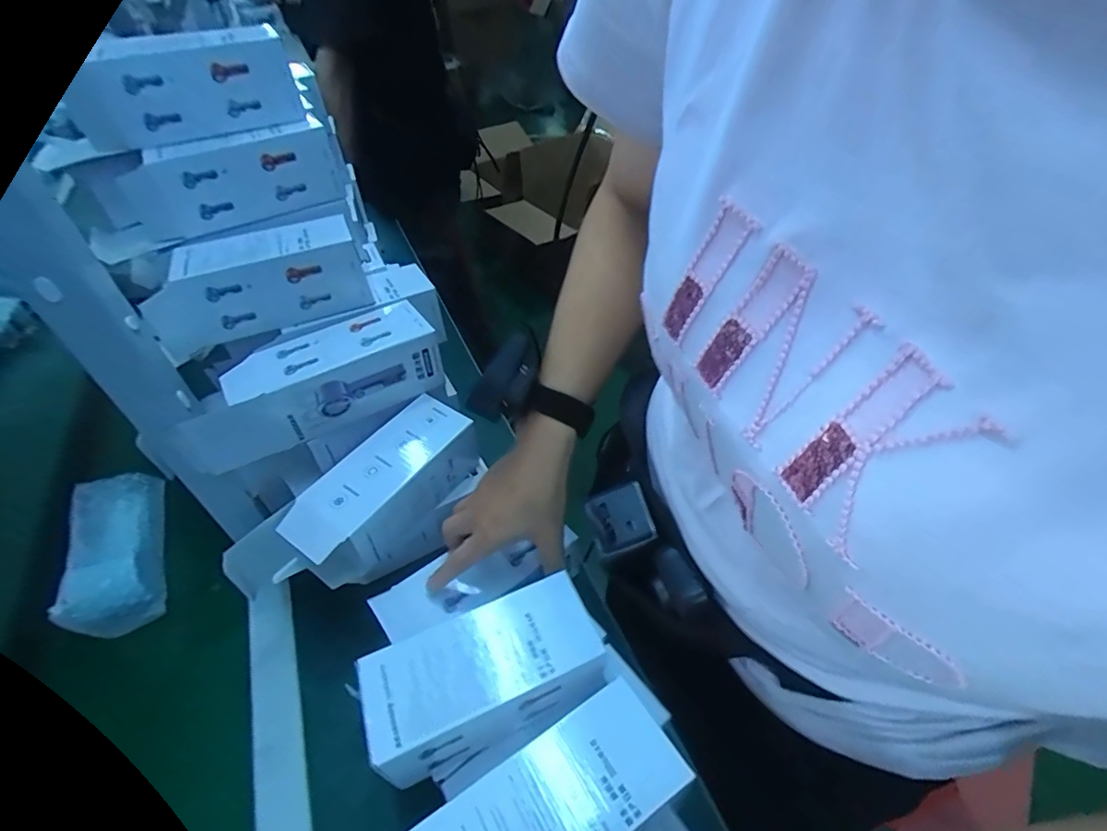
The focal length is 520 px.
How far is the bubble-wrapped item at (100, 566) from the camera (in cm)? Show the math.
Endpoints: (107, 478), (107, 638)
True size ≈ 17.0 cm
Size in the image = 638 - 478 = 160 px
Distance from the camera = focal length * true size / size in the image = 520 * 17.0 / 160 = 55.2 cm
